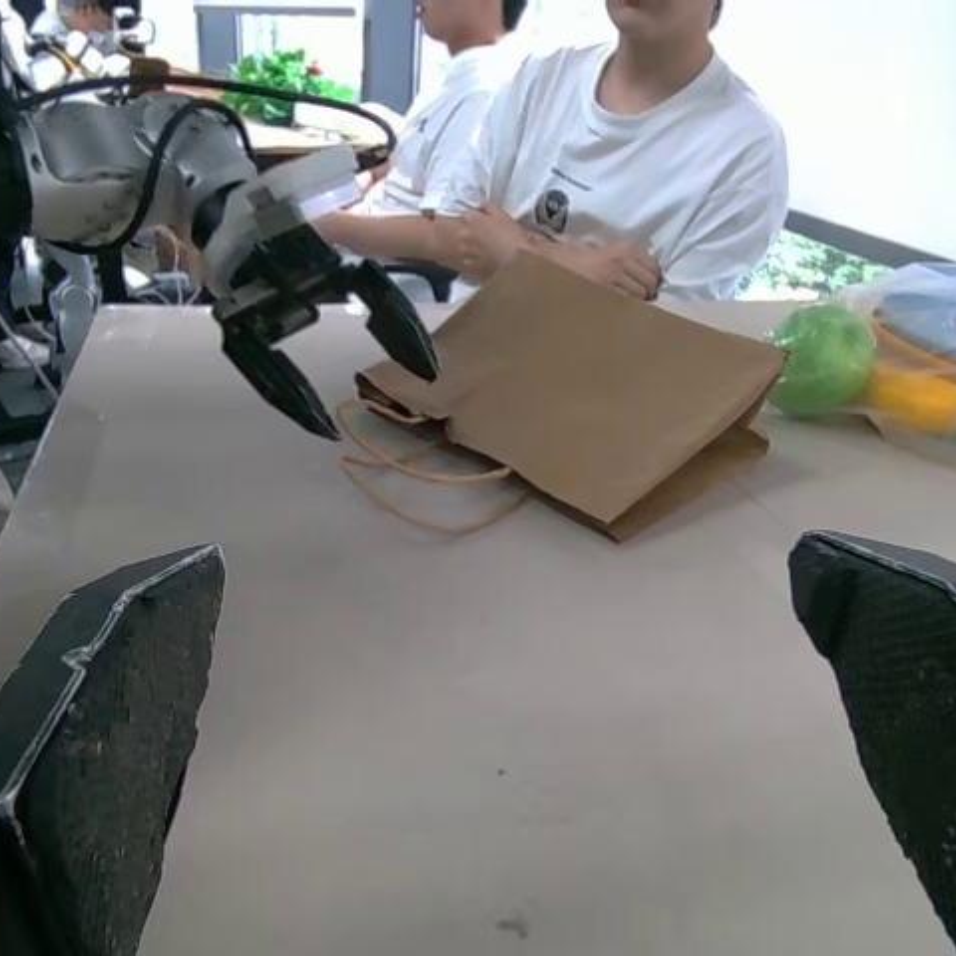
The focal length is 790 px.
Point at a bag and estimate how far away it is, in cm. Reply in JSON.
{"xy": [618, 407], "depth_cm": 42.9}
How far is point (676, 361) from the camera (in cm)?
45.1
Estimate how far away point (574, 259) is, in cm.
93.3
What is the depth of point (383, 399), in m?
0.472
